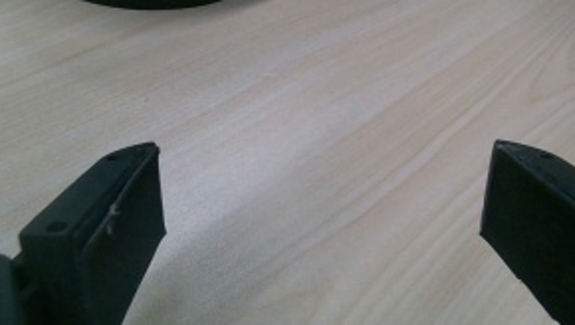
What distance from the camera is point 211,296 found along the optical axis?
0.132 meters

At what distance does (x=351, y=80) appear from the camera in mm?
183

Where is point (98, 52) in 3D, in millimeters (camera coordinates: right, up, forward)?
(-72, 42, 160)

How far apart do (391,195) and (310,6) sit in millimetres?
96

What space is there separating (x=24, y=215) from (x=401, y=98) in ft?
0.483

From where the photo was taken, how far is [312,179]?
0.158m

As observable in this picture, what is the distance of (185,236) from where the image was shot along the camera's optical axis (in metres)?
0.138

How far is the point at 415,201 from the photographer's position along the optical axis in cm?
16.3

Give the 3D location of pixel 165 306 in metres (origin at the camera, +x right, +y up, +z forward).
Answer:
(-0.036, -0.042, 0.127)

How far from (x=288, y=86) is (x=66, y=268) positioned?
12.3cm

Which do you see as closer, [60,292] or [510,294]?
[60,292]

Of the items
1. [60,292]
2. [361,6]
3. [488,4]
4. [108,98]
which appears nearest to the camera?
[60,292]

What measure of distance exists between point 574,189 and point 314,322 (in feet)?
0.283

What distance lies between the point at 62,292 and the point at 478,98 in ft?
0.607

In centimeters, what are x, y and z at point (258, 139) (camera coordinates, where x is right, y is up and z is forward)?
(-1.1, 0.9, 16.0)

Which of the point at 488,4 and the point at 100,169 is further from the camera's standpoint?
the point at 488,4

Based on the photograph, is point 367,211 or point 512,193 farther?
point 367,211

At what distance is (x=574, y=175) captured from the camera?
78 mm

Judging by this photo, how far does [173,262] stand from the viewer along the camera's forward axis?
0.437ft

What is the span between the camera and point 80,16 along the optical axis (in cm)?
16.4

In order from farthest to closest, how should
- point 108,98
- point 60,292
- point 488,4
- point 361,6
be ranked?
1. point 488,4
2. point 361,6
3. point 108,98
4. point 60,292

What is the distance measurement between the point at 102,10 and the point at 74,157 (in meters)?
0.065

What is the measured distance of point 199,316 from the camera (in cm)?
12.8
